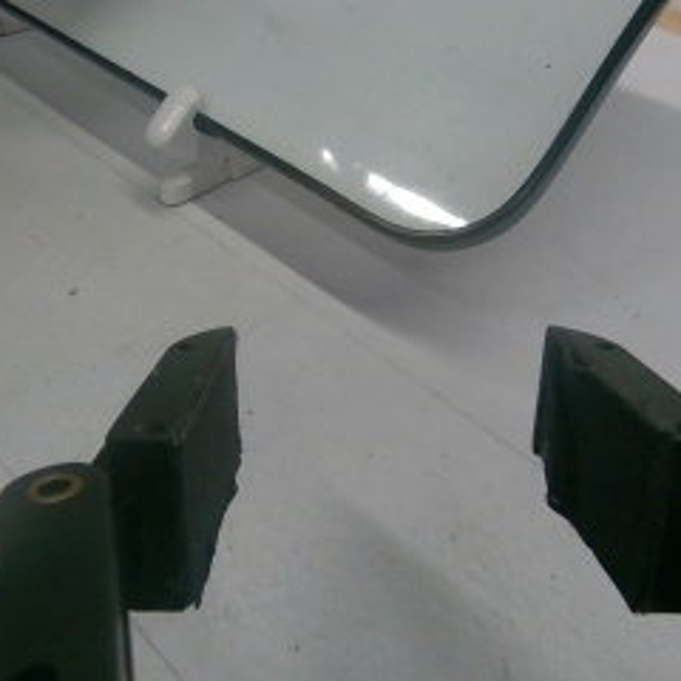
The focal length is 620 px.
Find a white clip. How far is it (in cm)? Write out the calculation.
Position in the image: (219, 163)
Endpoints: (171, 92), (212, 185)
Apparent size = √((212 - 171)² + (185 - 92)²) = 102 px
Physical size ≈ 3.5 cm
Depth = focal length · physical size / apparent size = 620 · 3.5 / 102 = 21.3 cm
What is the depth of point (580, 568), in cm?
14.4
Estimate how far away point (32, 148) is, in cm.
24.0
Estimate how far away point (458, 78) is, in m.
0.169
